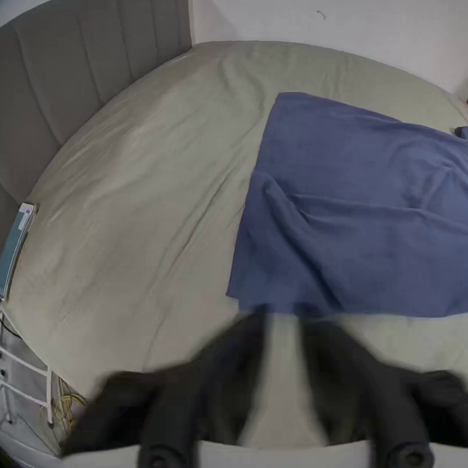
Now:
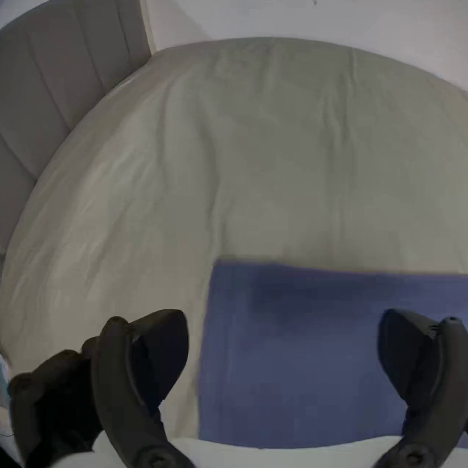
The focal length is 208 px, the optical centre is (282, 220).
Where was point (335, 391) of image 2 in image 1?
[338, 167]
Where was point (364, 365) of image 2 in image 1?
[353, 160]
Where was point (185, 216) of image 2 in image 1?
[249, 103]
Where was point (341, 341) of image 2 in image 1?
[337, 147]
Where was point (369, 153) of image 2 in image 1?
[351, 96]
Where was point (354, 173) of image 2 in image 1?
[341, 101]
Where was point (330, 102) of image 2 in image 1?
[329, 76]
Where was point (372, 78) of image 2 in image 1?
[360, 69]
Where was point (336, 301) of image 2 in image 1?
[333, 134]
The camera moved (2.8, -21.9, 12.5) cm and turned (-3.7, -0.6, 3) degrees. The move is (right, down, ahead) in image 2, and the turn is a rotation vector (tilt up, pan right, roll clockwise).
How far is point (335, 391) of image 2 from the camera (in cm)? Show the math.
Same point in image 1: (338, 167)
Lens distortion: too large to triangulate
Depth: about 12.1 cm
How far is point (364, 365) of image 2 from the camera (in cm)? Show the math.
Same point in image 1: (353, 160)
Lens distortion: too large to triangulate
Depth: about 13.1 cm
